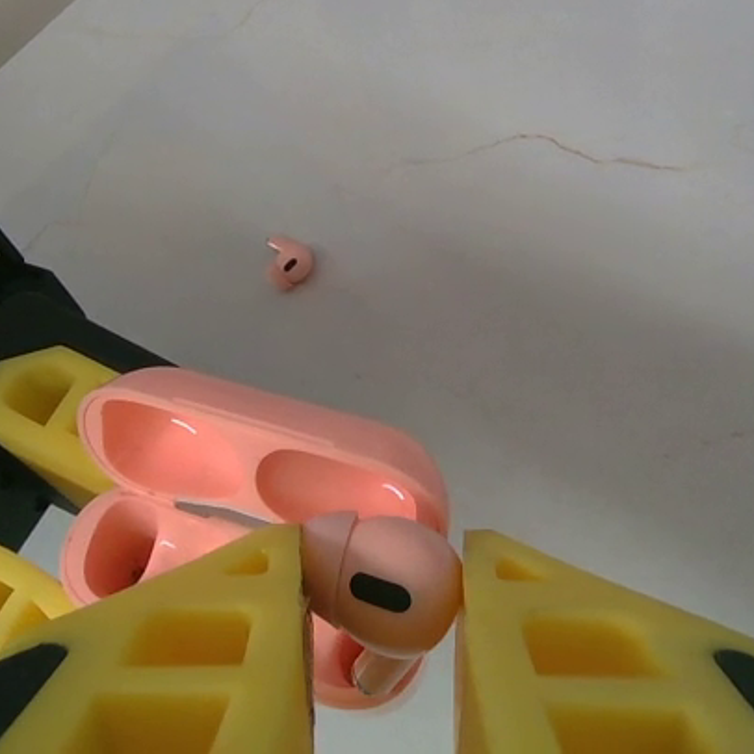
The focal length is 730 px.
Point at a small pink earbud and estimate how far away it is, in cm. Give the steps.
Position in the image: (292, 266)
Opposite edges: (290, 237), (292, 286)
Apparent size = sqrt((292 - 290)^2 + (286 - 237)^2) = 49 px
True size: about 2.2 cm
Depth = focal length * true size / apparent size = 730 * 2.2 / 49 = 32.8 cm
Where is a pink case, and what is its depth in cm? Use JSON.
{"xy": [181, 437], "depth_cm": 11.5}
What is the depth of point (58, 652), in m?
0.062
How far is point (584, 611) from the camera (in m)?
0.070
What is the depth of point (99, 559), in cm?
11.8
